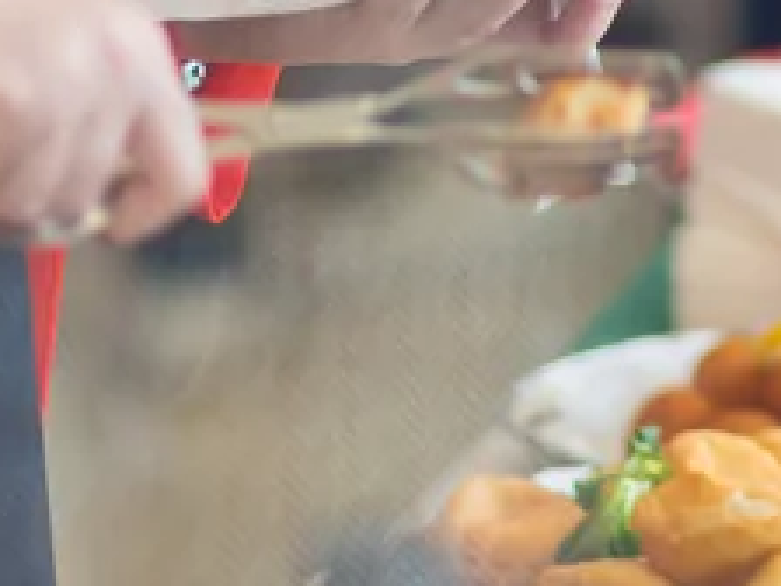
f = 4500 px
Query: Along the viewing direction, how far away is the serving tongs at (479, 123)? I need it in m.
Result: Maybe 1.37 m.
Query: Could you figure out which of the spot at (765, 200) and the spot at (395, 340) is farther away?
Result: The spot at (765, 200) is deeper.
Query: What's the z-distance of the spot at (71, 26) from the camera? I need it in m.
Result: The camera is 1.33 m from the spot at (71, 26).
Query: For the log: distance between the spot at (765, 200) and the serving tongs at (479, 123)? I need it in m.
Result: That's roughly 0.74 m.
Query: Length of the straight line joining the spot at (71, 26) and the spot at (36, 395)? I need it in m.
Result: My estimate is 0.18 m.
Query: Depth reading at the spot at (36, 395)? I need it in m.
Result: It's about 1.45 m away.
